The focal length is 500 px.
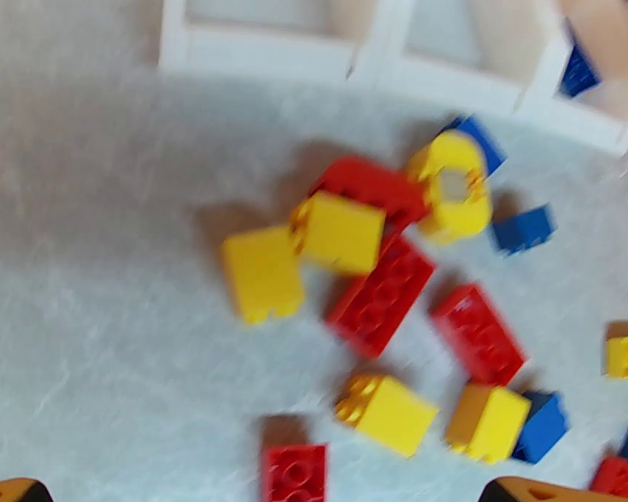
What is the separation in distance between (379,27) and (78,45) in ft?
0.59

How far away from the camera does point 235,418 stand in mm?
249

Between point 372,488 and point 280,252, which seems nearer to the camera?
point 280,252

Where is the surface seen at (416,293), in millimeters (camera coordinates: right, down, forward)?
(56, 23, 267)

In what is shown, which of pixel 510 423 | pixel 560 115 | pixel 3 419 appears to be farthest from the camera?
pixel 560 115

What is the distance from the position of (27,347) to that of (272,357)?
0.13 m

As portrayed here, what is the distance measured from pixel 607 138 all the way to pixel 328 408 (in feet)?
0.97

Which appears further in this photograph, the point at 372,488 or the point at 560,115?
the point at 560,115

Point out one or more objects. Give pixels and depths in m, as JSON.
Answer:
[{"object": "red oblong brick", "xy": [291, 496], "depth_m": 0.231}]

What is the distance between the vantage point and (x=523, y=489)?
0.09 meters

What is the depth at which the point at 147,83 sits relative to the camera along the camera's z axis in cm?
26.7

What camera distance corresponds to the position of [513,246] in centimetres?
29.8

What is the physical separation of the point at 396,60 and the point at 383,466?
0.23 m

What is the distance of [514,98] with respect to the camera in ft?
0.97

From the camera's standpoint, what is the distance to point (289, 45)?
249 millimetres

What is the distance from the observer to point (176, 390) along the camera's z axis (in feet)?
0.80

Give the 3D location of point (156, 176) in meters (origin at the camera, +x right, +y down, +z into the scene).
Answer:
(-0.086, -0.041, 0.259)

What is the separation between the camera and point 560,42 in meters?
0.27
